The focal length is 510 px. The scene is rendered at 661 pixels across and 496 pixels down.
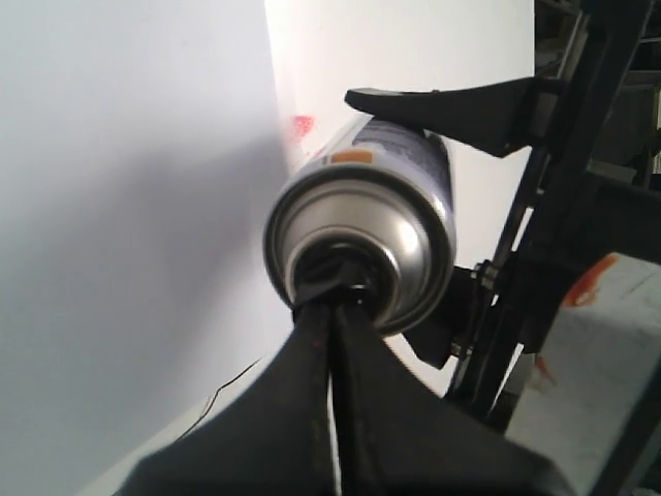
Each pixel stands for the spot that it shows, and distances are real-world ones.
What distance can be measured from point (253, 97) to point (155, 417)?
0.499ft

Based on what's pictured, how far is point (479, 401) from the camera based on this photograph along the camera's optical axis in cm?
21.5

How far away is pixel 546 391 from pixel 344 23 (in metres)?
0.238

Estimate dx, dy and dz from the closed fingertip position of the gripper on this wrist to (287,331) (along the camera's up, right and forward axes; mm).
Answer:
(-28, -25, 168)

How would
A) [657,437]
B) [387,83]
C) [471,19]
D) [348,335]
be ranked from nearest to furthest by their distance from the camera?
1. [348,335]
2. [657,437]
3. [387,83]
4. [471,19]

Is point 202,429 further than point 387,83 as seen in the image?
No

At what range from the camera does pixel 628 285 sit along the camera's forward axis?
0.127 metres

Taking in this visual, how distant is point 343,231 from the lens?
13.7 cm

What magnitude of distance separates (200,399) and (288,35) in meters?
0.185

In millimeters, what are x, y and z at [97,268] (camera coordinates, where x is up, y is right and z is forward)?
(-16, -87, 192)

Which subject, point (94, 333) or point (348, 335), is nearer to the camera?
point (348, 335)

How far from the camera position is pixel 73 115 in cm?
17.9

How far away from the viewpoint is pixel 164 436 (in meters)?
0.227

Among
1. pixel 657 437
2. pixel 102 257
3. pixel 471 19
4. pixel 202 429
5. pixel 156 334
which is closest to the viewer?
pixel 202 429

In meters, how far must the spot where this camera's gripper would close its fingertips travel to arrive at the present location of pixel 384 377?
0.038

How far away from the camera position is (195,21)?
216 mm

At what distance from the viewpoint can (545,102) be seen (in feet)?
0.605

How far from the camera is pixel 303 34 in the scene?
272 millimetres

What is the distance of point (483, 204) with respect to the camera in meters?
0.545

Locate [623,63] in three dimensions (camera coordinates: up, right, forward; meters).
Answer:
(0.054, 0.099, 0.172)

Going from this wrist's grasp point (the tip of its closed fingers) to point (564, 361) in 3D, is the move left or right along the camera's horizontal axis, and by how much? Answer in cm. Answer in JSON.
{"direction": "right", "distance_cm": 5.8}

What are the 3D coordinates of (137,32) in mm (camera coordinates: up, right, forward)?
(73, -73, 195)

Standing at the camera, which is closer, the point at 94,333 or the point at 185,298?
the point at 94,333

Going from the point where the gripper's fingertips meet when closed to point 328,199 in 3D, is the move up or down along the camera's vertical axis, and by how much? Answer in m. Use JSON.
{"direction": "up", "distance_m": 0.039}

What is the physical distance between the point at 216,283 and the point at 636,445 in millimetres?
175

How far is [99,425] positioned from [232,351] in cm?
7.0

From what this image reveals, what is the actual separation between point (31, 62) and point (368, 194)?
0.118 metres
